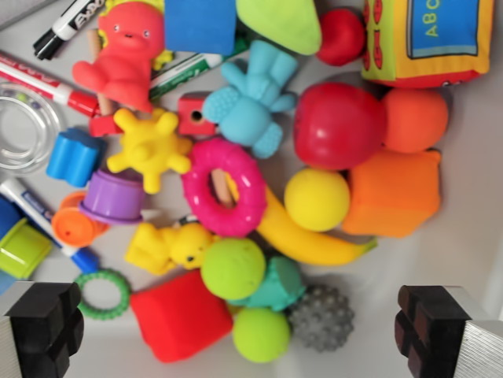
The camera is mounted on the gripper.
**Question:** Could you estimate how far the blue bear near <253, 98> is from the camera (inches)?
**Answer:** 13.4 in

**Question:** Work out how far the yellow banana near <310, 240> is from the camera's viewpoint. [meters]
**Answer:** 0.393 m

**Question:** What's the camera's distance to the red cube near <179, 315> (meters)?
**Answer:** 0.395 m

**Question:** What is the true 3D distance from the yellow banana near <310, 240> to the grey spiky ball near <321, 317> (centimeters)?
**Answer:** 7.8 cm

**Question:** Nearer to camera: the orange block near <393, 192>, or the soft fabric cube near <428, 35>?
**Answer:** the soft fabric cube

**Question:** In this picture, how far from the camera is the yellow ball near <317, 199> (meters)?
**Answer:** 0.355 m

